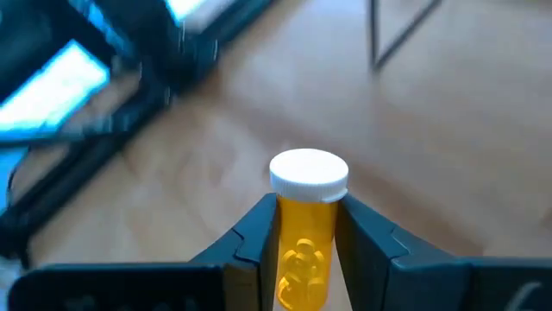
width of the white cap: 2.5 cm
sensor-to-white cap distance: 9.2 cm
